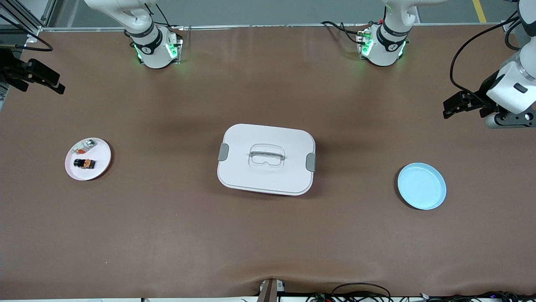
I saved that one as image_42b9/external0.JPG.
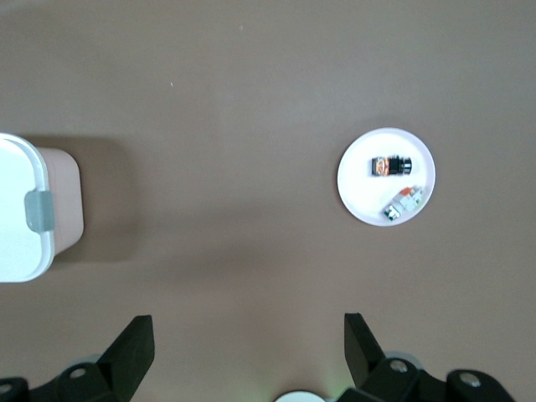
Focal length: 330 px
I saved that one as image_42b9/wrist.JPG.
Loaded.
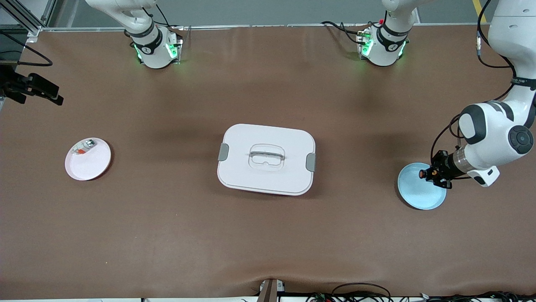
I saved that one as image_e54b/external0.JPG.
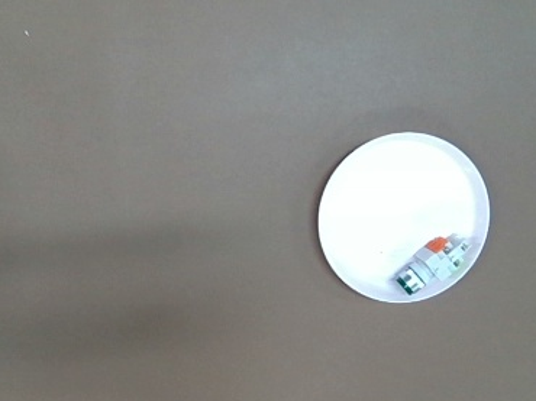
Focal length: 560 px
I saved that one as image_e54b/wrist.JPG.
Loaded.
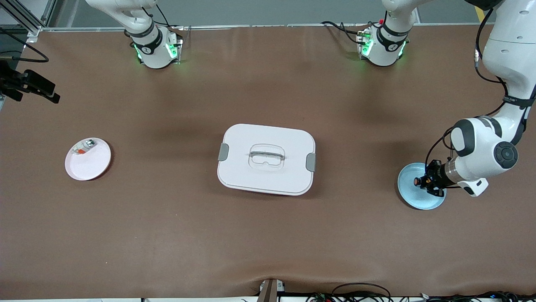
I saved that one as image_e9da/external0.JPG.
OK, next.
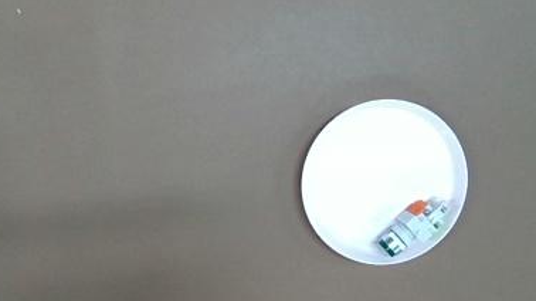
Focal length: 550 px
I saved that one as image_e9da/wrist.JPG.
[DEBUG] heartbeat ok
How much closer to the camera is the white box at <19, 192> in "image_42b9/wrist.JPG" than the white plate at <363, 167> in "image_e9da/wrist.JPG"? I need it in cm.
12.7
